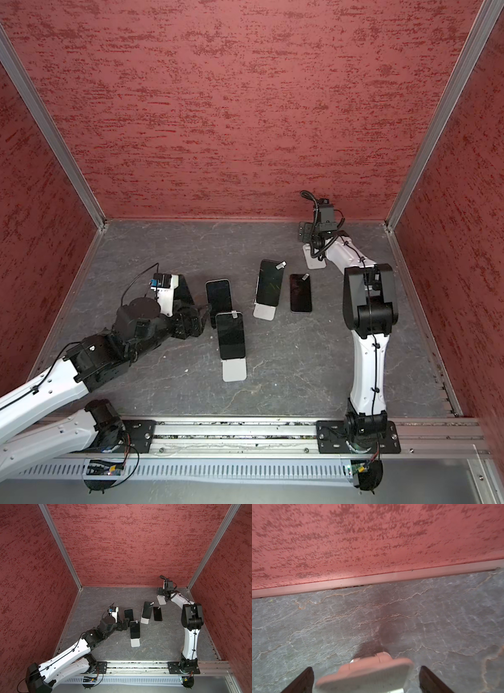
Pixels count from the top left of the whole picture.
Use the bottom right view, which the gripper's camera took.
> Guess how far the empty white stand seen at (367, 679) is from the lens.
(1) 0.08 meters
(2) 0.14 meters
1
